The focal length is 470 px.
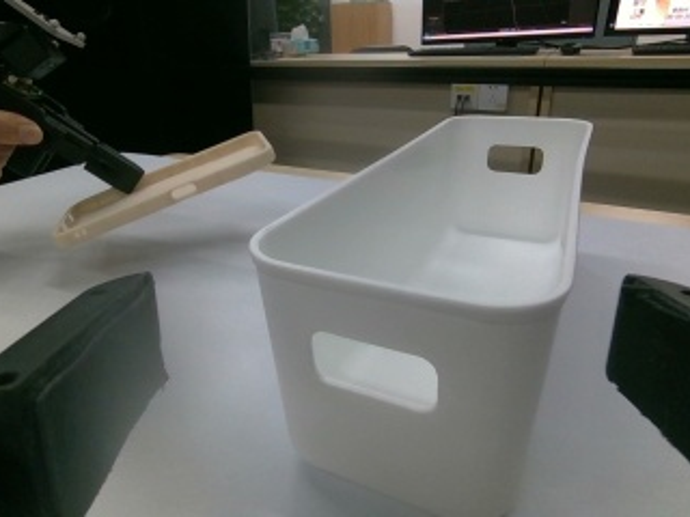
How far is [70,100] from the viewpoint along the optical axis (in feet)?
4.759

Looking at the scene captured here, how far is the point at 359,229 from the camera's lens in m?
0.233

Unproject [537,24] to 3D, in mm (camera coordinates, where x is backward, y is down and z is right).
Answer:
(-1592, -798, 658)

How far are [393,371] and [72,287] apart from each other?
0.244 meters

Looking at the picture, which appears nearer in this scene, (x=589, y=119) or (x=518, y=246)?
(x=518, y=246)

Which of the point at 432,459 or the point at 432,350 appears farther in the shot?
the point at 432,459

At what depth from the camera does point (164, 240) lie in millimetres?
407

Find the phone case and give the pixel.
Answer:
(164,188)

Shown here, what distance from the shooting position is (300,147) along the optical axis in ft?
6.000

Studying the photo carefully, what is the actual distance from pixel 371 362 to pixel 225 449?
84 mm

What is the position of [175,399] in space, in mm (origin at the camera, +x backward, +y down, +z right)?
(-227, 69, -82)

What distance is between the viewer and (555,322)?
4.85 inches

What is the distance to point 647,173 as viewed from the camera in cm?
134.4

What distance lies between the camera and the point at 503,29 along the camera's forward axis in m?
1.647

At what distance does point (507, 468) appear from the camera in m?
0.144

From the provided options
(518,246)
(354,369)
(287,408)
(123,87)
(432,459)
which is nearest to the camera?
(432,459)

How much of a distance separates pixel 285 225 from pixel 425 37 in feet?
6.064

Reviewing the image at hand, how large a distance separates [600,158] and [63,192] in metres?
1.392
